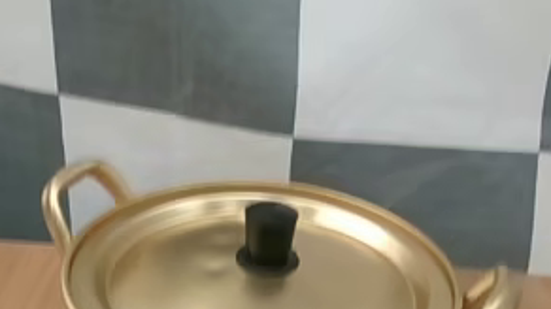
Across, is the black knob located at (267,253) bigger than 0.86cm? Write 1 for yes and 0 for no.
1
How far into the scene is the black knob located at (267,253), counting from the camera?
Approx. 30.8cm.
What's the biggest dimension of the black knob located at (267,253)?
Approx. 3.0cm.
